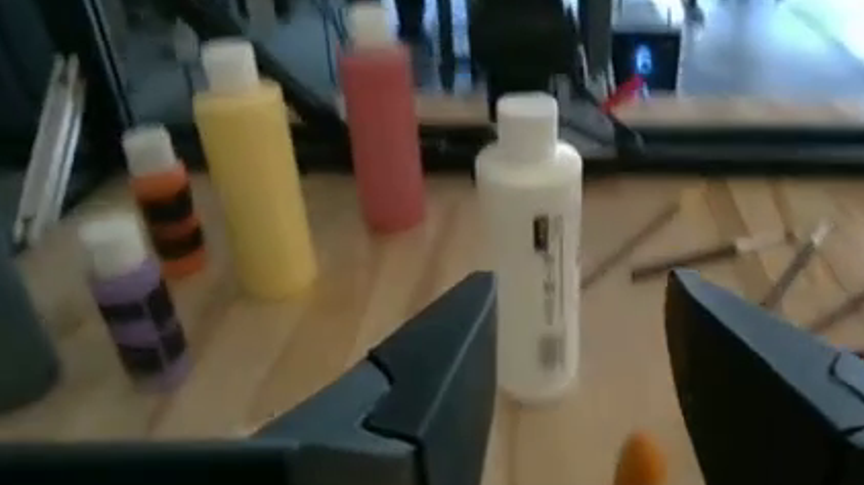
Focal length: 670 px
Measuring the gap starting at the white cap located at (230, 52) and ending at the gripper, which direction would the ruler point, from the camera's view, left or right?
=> right
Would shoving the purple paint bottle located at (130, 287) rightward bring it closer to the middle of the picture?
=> yes
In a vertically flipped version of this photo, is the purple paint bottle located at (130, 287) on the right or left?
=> left
